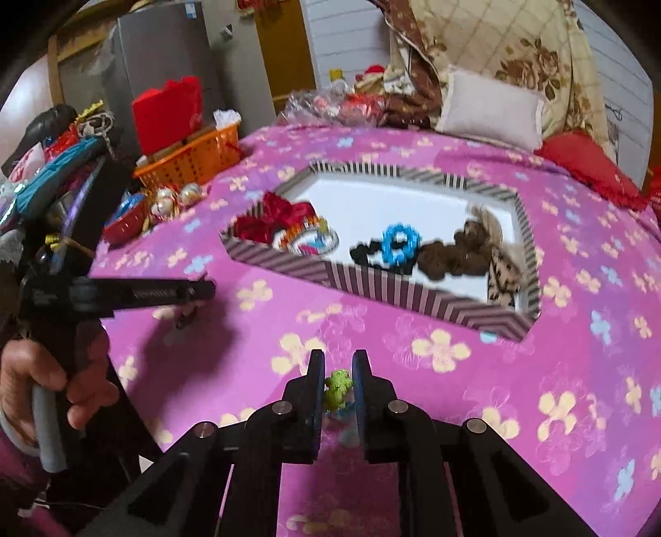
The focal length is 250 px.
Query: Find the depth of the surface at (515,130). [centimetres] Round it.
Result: 57 centimetres
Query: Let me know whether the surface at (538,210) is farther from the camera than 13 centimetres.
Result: Yes
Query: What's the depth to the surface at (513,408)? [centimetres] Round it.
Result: 14 centimetres
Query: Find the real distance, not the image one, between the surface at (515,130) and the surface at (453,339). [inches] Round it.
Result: 35 inches
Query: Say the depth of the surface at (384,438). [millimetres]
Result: 67 millimetres
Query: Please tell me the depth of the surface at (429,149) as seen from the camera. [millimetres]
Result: 487 millimetres
